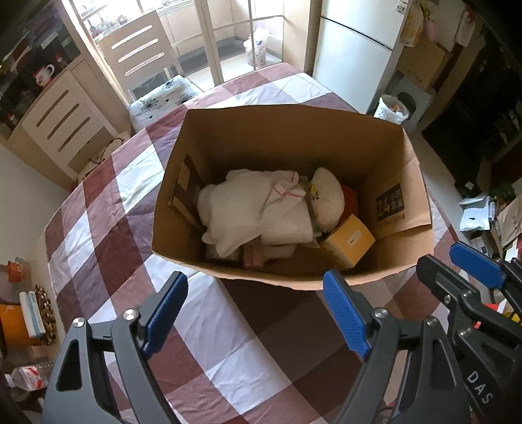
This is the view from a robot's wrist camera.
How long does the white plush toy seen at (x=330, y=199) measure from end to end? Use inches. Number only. 2.9
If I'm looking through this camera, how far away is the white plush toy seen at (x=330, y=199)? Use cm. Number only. 20.4
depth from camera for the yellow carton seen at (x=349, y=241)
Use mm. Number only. 205
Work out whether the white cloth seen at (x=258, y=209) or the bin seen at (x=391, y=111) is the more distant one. bin
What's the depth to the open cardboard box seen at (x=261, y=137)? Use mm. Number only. 200
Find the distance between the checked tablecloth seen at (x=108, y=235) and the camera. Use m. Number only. 0.310
